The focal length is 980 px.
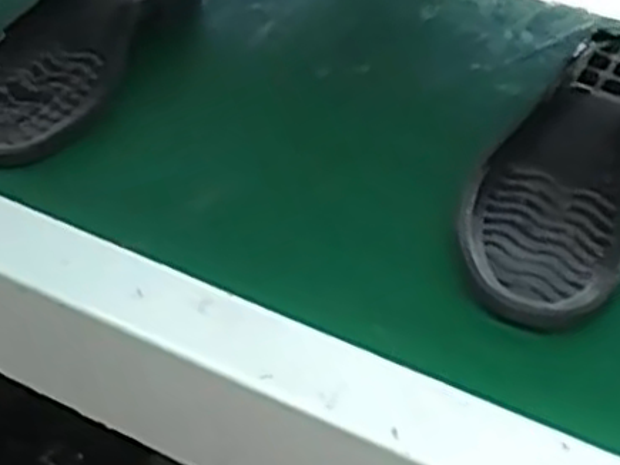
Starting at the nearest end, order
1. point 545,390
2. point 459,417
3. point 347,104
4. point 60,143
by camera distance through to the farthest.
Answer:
point 459,417
point 545,390
point 60,143
point 347,104

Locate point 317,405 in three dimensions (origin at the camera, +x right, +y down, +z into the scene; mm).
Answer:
(3, 66, 369)

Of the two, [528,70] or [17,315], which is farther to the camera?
[528,70]

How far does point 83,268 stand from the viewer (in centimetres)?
41.0

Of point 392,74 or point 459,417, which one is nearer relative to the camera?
point 459,417

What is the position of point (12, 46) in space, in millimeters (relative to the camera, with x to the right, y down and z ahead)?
(-170, -106, 553)

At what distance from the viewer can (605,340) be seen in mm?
423

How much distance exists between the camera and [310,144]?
545mm

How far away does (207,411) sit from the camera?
15.39 inches

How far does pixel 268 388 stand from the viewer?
14.76 inches

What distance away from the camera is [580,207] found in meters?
0.47

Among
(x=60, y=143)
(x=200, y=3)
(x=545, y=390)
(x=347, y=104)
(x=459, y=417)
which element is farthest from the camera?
(x=200, y=3)

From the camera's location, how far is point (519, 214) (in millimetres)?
465

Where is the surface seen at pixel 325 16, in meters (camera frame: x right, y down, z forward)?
(0.009, -0.132, 0.609)

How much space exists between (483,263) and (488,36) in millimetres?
213

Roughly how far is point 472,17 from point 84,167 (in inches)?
10.03

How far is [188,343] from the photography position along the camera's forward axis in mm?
386

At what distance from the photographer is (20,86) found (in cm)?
52.0

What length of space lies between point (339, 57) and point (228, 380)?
0.793ft

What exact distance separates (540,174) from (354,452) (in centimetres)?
18.7

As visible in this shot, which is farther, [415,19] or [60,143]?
[415,19]

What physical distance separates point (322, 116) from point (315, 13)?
3.85 inches

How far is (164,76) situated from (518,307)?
0.797 feet
